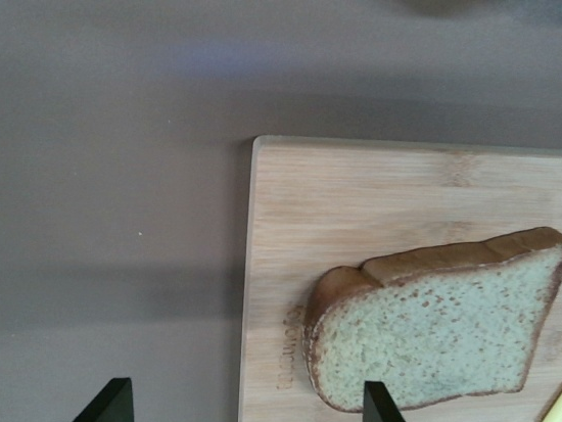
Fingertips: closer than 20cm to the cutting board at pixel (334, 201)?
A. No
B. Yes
B. Yes
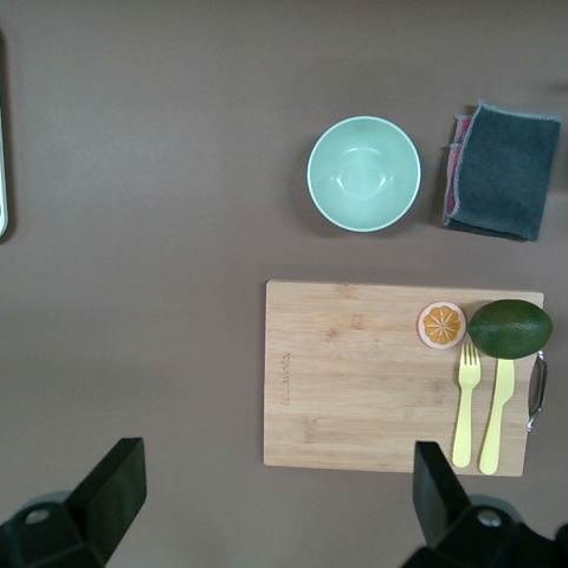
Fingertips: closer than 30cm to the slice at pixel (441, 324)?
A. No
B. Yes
A. No
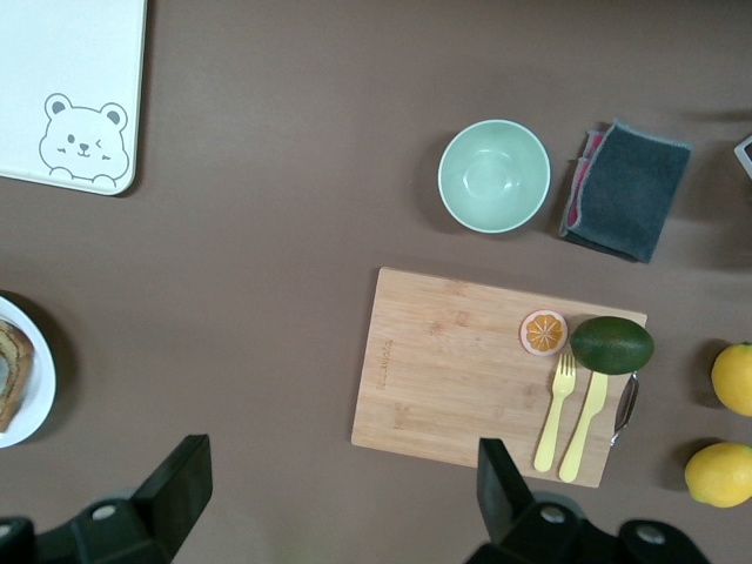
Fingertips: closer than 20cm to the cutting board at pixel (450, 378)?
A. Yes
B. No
B. No
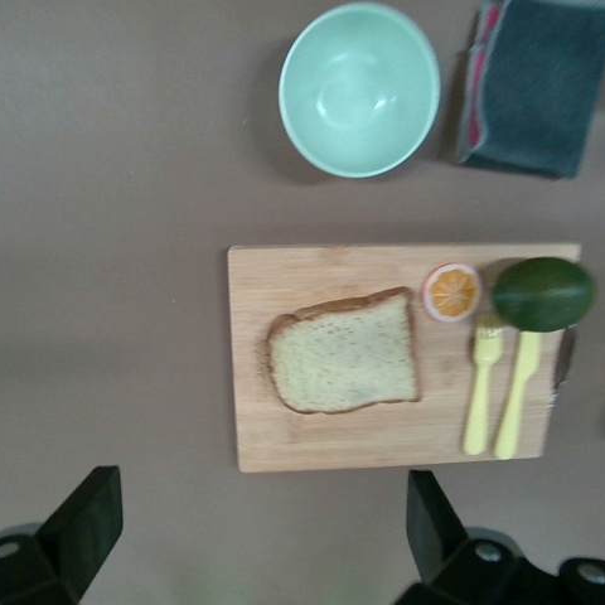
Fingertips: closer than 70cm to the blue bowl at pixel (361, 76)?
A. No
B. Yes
B. Yes
